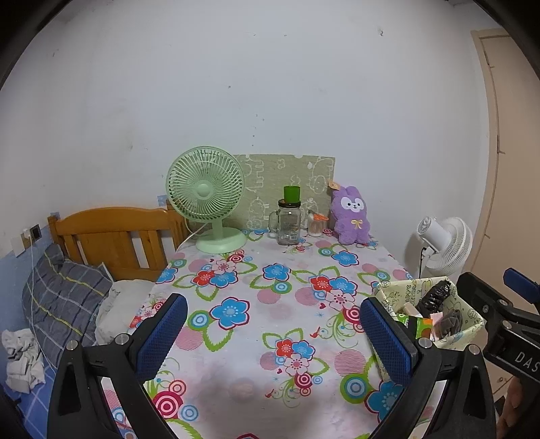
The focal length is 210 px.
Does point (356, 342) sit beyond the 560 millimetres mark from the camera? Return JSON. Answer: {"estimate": false}
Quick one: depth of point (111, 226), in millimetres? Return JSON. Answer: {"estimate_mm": 726}
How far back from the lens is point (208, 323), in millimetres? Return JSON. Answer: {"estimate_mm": 377}
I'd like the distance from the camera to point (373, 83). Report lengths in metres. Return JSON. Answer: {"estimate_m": 0.583}
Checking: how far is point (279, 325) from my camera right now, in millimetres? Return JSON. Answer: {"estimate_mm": 380}
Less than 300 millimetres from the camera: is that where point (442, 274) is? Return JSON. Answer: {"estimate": false}
